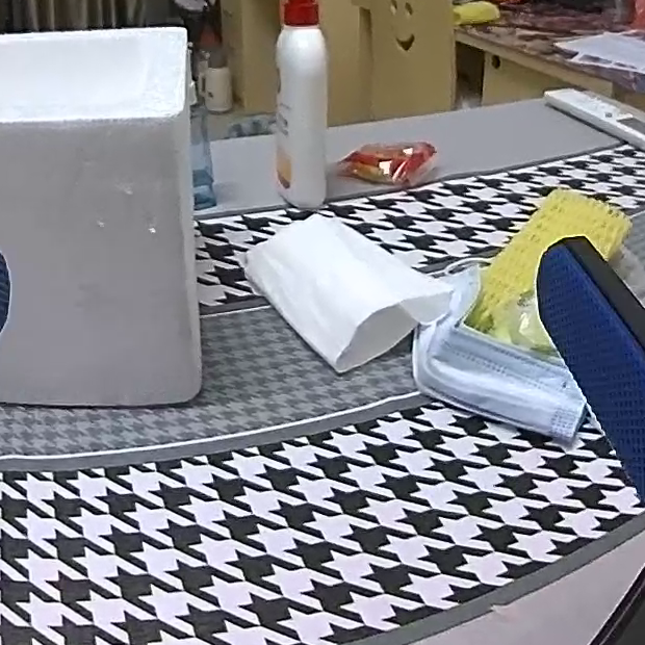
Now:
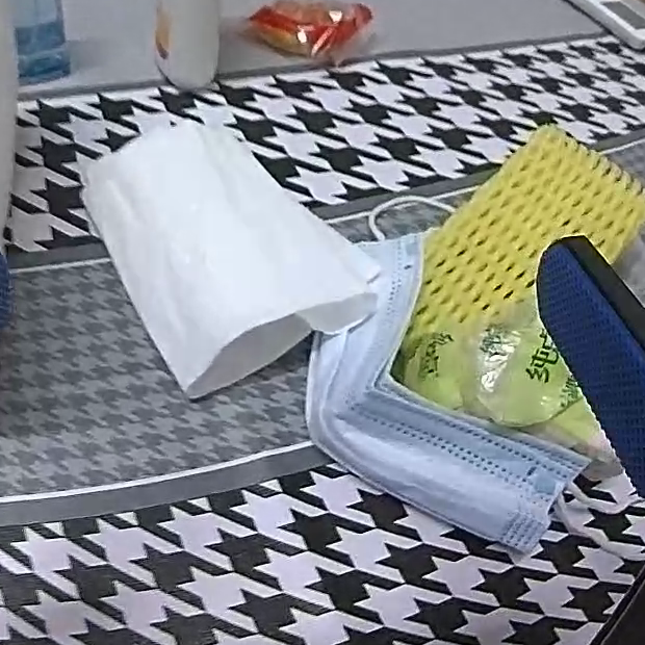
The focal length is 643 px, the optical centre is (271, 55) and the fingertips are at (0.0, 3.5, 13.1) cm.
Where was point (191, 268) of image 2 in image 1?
[329, 285]
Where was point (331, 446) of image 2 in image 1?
[432, 385]
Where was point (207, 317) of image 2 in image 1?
[343, 310]
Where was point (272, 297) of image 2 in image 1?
[385, 296]
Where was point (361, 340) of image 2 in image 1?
[445, 322]
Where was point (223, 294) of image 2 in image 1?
[352, 295]
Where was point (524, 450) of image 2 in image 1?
[558, 370]
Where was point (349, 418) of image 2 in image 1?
[440, 357]
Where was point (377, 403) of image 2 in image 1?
[457, 338]
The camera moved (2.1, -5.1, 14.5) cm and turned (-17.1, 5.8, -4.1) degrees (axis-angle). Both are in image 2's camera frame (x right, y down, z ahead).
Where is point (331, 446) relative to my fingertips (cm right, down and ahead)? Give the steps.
Same point in image 1: (432, 385)
Lens distortion: significant, but it mostly cancels in the depth
With the camera's turn undone = (432, 385) rotated by (17.1, -5.8, 4.1) degrees = (337, 173)
Shift in y = 173 - 446 = -273 px
Pixels from centre = 173 - 55 = 118 px
Depth = (focal length * move down - pixels from centre * move ahead) / shift = (643 * (-5.1) - 118 * 14.5) / (-273) = (-3279.3 - 1711) / (-273) = -4990.3 / (-273) = 18.3 cm
Right of the camera: about 2.0 cm
Down from the camera: about 12.9 cm
Offset = (right, down, depth) - fingertips = (2.0, 12.9, 18.3) - (0.0, 3.5, 13.1) = (2.0, 9.4, 5.2) cm
Would closing now pinch that exact spot? no
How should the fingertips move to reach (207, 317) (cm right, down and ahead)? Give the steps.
Same point in image 1: (343, 310)
Lens distortion: significant, but it mostly cancels in the depth
With the camera's turn undone = (343, 310) rotated by (17.1, -5.8, 4.1) degrees = (264, 107)
Shift in y = 107 - 317 = -210 px
Pixels from centre = 107 - 55 = 52 px
Depth = (focal length * move down - pixels from centre * move ahead) / shift = (643 * (-5.1) - 52 * 14.5) / (-210) = (-3279.3 - 754) / (-210) = -4033.3 / (-210) = 19.2 cm
Right of the camera: about -2.1 cm
Down from the camera: about 8.4 cm
Offset = (right, down, depth) - fingertips = (-2.1, 8.4, 19.2) - (0.0, 3.5, 13.1) = (-2.1, 4.9, 6.1) cm
Would closing now pinch that exact spot? no
